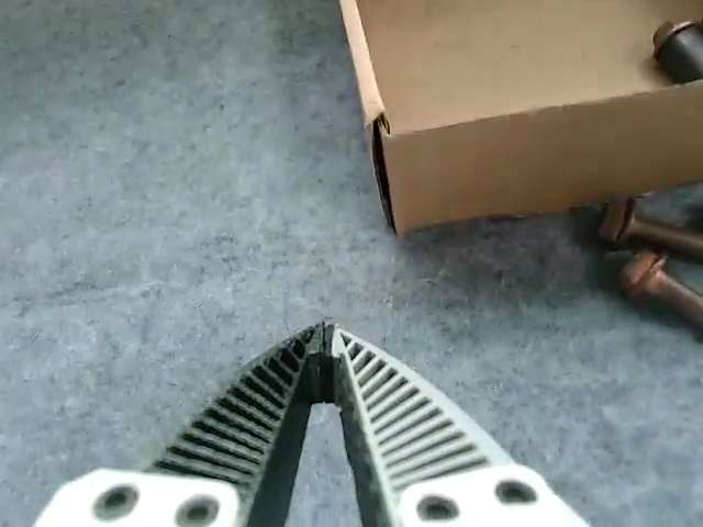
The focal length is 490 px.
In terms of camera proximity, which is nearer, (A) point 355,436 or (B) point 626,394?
(A) point 355,436

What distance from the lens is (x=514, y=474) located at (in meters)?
0.077

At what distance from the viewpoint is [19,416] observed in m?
0.192

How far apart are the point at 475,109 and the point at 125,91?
192 mm

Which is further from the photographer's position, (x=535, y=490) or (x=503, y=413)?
(x=503, y=413)

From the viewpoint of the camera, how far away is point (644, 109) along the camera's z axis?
14.8cm

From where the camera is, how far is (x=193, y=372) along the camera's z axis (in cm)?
19.0

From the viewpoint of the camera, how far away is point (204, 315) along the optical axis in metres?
0.201

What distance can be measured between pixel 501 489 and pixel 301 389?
4.9 cm

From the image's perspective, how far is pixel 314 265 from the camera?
0.668ft

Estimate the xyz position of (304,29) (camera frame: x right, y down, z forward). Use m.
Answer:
(-0.027, -0.132, 0.280)

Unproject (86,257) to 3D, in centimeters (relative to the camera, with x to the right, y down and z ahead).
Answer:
(-12.1, -0.2, 22.6)

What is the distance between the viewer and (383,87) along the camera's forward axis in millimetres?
242

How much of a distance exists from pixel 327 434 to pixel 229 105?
176 millimetres

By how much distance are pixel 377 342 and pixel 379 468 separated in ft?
0.329

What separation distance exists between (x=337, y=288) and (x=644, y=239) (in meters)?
0.113

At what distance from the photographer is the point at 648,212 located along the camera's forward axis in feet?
0.620

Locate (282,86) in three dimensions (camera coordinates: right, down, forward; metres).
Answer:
(-0.036, -0.093, 0.260)

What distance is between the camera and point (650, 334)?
0.168 m

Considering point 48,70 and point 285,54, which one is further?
point 48,70

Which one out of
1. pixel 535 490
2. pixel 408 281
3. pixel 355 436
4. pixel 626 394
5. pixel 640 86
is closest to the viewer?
pixel 535 490

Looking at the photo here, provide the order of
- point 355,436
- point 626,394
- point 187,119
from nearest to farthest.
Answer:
1. point 355,436
2. point 626,394
3. point 187,119

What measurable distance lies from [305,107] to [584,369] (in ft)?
0.569
